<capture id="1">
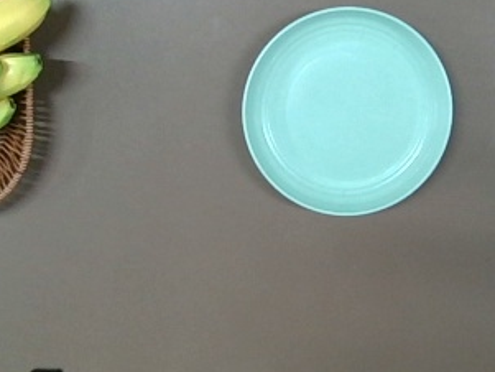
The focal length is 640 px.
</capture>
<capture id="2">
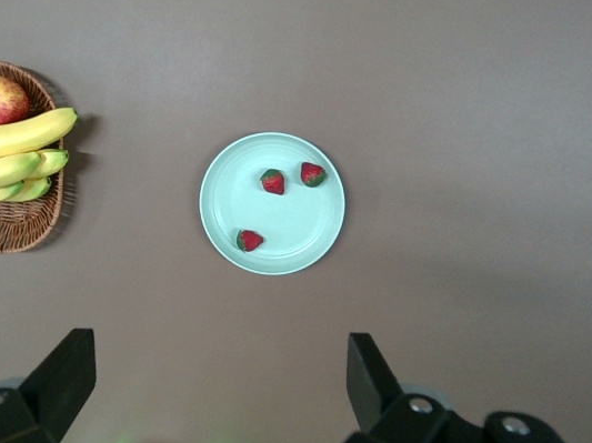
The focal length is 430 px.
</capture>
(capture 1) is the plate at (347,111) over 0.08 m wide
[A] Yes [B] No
A
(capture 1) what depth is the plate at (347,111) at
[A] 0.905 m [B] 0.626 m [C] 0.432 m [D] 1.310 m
B
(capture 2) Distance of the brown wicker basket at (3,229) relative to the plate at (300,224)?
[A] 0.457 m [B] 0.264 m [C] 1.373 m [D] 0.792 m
A
